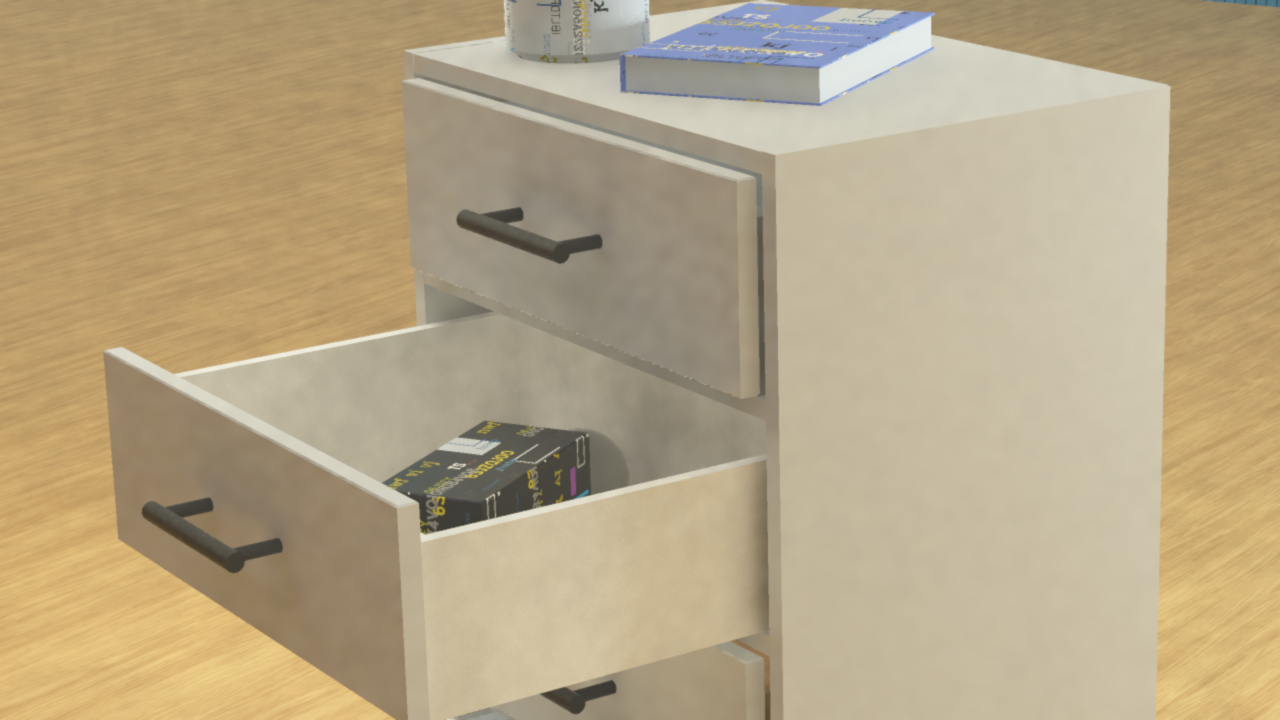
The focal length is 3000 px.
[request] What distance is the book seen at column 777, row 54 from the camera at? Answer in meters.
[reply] The camera is separated from the book seen at column 777, row 54 by 1.63m.
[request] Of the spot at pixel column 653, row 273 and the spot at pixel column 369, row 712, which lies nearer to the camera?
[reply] Comparing how far the spot at pixel column 653, row 273 and the spot at pixel column 369, row 712 are from the camera, the nearer is the spot at pixel column 653, row 273.
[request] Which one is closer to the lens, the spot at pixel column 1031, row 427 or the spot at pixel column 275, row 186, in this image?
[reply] Comparing the spot at pixel column 1031, row 427 with the spot at pixel column 275, row 186, the nearer to the camera is the spot at pixel column 1031, row 427.
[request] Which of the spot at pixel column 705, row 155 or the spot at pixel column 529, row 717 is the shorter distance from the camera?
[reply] Looking at the spot at pixel column 705, row 155 and the spot at pixel column 529, row 717, the camera sits closer to the spot at pixel column 705, row 155.
